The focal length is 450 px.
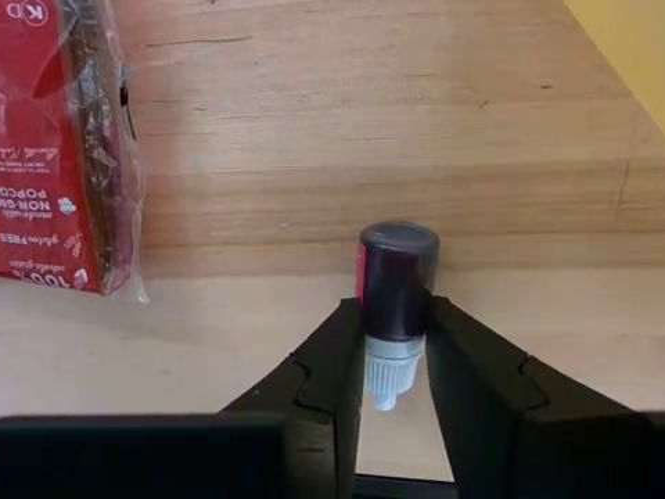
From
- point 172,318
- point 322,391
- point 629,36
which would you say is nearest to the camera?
point 322,391

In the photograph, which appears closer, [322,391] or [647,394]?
[322,391]

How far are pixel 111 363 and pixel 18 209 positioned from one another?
2.39 inches

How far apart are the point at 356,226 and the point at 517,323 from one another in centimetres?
4.9

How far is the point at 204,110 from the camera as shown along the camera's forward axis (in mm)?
117

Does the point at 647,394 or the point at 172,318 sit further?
the point at 172,318

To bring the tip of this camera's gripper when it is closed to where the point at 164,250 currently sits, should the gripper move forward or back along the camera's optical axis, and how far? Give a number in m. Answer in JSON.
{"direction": "forward", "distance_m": 0.025}

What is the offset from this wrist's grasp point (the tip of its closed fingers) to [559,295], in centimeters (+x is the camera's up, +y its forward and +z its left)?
(0.7, 0.1, -3.9)

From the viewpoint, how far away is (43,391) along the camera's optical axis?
0.17m

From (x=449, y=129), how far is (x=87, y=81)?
8.5cm

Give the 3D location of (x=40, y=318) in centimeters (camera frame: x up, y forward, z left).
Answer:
(-2.3, 15.5, 9.6)

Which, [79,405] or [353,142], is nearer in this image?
[353,142]

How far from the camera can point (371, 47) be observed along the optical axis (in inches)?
4.01

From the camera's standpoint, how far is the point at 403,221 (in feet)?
0.37

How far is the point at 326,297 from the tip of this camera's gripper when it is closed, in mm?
27

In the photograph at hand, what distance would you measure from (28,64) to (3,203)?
0.04m

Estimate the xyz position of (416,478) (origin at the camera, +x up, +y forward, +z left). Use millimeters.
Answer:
(-72, 139, -26)

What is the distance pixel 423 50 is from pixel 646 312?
0.270 feet

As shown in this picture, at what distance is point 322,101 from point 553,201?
0.06 metres

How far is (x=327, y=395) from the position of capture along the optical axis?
2.48 inches

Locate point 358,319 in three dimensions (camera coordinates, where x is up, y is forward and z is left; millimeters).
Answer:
(-14, 93, -5)

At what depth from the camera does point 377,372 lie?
0.11m

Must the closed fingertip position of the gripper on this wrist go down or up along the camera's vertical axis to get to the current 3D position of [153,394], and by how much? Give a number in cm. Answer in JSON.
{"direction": "down", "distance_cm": 2.9}

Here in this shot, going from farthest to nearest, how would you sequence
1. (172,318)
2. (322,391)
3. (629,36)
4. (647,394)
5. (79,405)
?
(79,405), (172,318), (647,394), (629,36), (322,391)

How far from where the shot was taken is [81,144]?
4.34 inches

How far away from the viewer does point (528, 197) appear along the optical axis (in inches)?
4.07

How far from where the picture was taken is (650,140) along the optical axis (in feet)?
0.30
